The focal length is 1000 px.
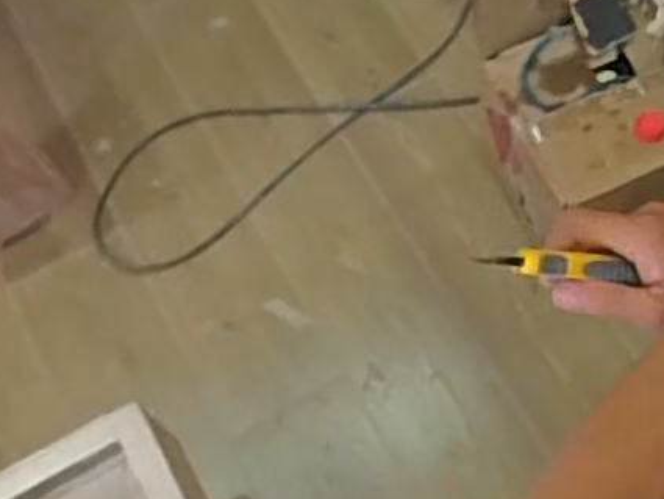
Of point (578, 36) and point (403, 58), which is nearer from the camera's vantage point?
point (578, 36)

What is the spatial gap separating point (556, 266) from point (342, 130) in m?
1.228

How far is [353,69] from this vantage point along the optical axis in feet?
5.983

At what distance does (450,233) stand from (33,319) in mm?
694

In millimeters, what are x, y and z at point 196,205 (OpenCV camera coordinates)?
(-226, -74, 1707)

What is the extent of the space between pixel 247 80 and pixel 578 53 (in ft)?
2.049

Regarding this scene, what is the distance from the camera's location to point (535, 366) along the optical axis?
5.151ft

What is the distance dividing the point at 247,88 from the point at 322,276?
1.312ft

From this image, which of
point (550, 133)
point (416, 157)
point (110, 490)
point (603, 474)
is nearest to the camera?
point (603, 474)

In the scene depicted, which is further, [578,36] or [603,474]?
[578,36]

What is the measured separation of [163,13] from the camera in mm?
1927

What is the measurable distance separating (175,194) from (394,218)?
1.215ft

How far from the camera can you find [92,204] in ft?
5.798

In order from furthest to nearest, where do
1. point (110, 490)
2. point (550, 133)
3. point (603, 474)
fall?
point (550, 133), point (110, 490), point (603, 474)

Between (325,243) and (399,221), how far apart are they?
130 mm

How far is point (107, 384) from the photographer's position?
63.58 inches

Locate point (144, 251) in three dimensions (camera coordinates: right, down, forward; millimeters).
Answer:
(-305, 2, 1678)

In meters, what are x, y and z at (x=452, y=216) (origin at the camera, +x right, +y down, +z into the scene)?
(0.206, -0.056, 1.693)

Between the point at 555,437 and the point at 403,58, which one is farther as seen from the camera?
the point at 403,58

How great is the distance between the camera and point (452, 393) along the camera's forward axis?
1.561 metres

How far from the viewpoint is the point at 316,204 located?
1702 millimetres

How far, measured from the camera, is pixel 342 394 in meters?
1.607

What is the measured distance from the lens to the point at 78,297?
1669 millimetres
